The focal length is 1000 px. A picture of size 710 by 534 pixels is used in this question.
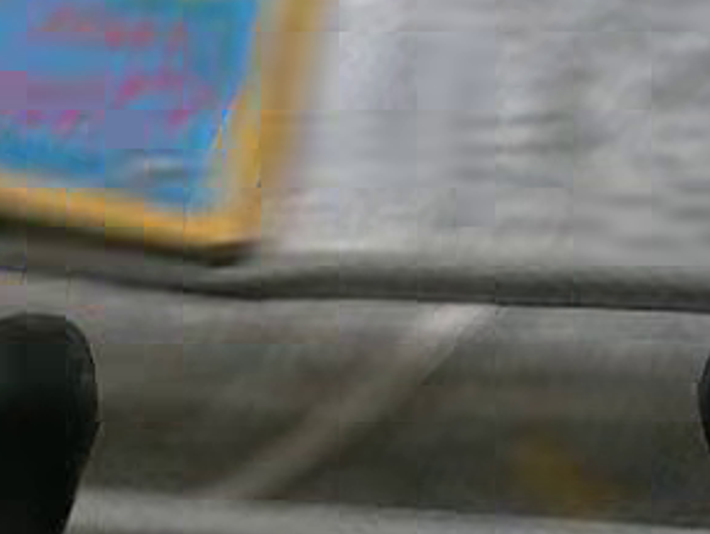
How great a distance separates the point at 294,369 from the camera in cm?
24.4

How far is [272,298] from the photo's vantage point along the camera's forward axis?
0.245 m

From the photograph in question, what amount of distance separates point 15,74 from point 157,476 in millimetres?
118

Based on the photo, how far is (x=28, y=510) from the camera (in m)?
0.082

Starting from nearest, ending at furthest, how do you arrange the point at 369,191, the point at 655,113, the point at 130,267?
the point at 130,267 < the point at 369,191 < the point at 655,113

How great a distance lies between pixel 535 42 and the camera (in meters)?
0.333

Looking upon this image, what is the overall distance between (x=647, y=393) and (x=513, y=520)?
0.047 meters

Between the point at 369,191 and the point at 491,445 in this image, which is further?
the point at 369,191

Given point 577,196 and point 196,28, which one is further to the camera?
point 196,28

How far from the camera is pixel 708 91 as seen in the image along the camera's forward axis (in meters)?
0.314

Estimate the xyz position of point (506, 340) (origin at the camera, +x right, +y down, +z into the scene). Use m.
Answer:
(0.037, 0.018, 0.243)

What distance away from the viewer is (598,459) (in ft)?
0.807

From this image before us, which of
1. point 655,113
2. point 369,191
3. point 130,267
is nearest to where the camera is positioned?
point 130,267

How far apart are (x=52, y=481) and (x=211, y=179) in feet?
0.577

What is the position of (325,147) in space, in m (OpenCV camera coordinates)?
(-0.009, -0.034, 0.288)

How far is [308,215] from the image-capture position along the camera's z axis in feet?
0.875

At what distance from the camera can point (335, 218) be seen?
0.266 metres

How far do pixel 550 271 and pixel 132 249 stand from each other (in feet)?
0.343

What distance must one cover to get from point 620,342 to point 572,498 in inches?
1.66

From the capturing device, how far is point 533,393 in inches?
9.57

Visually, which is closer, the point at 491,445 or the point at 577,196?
the point at 491,445

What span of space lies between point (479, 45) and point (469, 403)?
139 millimetres

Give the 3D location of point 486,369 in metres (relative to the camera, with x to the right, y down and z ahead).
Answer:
(0.032, 0.025, 0.243)
